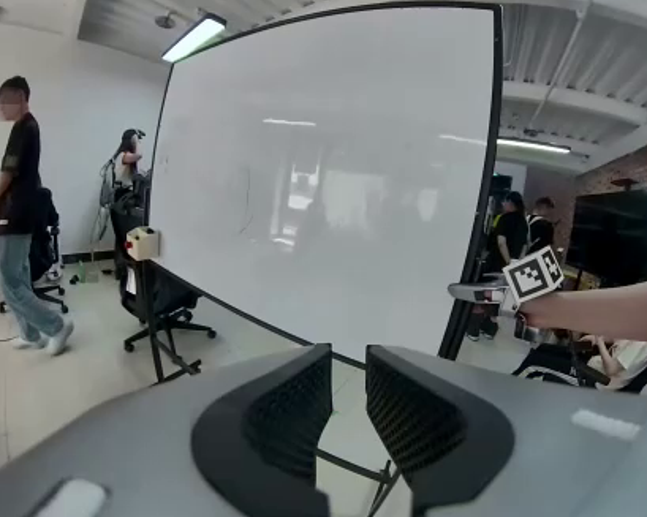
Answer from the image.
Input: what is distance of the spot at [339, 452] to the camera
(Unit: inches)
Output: 41.0in
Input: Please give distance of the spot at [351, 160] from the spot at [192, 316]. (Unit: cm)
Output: 198.5cm
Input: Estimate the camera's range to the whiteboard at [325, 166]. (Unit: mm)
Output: 515mm
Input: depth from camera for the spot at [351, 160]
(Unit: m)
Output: 0.484m
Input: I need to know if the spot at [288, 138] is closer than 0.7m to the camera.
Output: yes
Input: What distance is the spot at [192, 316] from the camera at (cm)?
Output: 191.3cm
